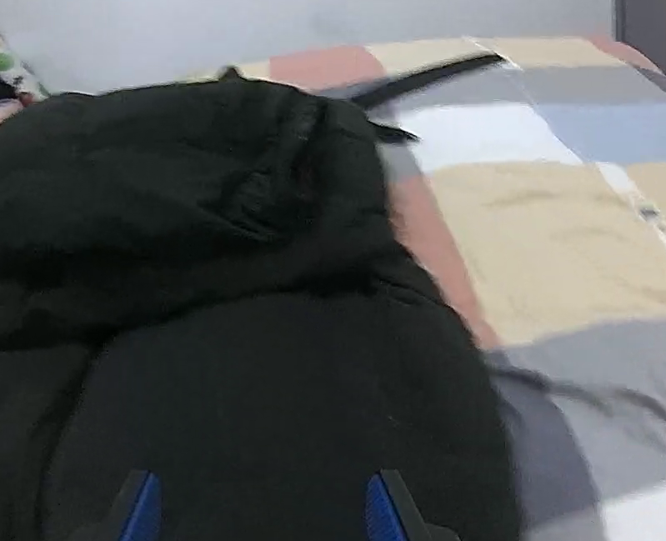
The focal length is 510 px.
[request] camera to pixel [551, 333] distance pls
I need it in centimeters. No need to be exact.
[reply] Depth: 35 centimeters.
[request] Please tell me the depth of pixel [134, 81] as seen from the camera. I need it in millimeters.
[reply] Roughly 1897 millimeters.
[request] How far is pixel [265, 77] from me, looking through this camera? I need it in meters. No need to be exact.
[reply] 0.88 meters.
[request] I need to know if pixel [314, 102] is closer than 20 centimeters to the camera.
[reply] no
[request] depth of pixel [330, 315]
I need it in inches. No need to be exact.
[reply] About 13 inches.
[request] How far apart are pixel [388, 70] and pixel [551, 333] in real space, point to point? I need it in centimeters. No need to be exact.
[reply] It comes to 59 centimeters.
